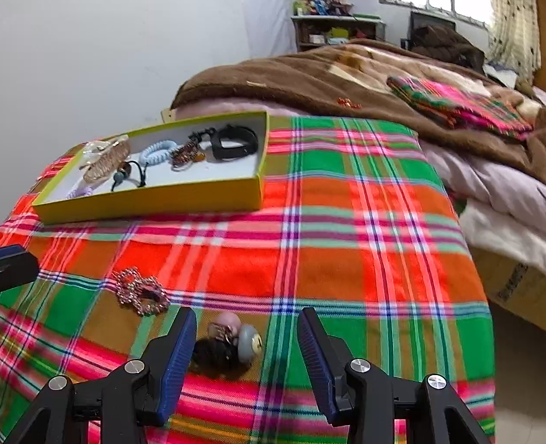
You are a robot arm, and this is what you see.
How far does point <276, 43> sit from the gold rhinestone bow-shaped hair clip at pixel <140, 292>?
209.3 centimetres.
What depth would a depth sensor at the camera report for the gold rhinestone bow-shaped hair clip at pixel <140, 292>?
16.0 centimetres.
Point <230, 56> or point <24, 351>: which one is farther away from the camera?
Point <230, 56>.
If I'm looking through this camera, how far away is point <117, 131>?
95.4 centimetres.
